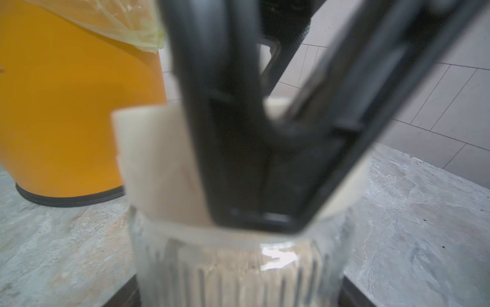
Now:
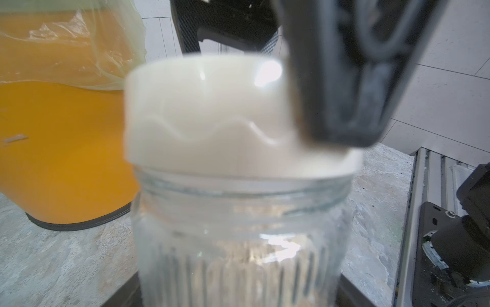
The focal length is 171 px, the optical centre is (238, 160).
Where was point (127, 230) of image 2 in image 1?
[109, 217]
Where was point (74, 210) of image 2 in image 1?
[53, 179]
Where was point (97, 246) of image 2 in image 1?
[69, 229]
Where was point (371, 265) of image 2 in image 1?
out of view
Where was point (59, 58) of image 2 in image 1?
out of view
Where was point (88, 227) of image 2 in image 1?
[69, 205]
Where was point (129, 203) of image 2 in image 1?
[121, 188]
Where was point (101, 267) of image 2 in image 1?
[63, 256]
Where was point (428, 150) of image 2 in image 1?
out of view
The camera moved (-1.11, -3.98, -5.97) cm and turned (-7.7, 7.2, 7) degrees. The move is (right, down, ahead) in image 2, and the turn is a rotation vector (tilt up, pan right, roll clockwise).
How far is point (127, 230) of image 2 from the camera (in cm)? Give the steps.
Match in image 1: (109, 217)
Lens distortion: small, but non-square pixels can throw off triangulation
Depth ~ 26.1 cm
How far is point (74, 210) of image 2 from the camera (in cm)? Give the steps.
Match in image 1: (53, 179)
Lens distortion: small
Corrected for the turn = (53, 179) rotated by (7.7, -7.2, -7) degrees = (6, 184)
Shift in x = 6 - 74 = -68 px
Pixels from centre = 6 - 238 = -232 px
Depth = (focal length * move right - pixels from centre * move ahead) / shift = (171 * (-1.11) - (-232) * (-5.97)) / (-68) = (-189.81 - 1385.04) / (-68) = -1574.85 / (-68) = 23.2 cm
